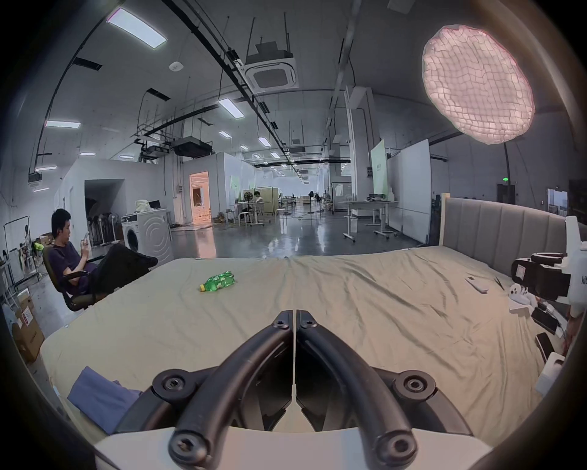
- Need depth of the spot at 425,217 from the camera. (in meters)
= 2.328
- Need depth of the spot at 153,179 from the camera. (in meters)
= 5.415
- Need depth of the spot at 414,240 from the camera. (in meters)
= 2.773
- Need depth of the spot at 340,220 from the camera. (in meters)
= 5.328
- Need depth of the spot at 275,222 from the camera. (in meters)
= 5.760
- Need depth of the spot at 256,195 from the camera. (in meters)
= 6.498
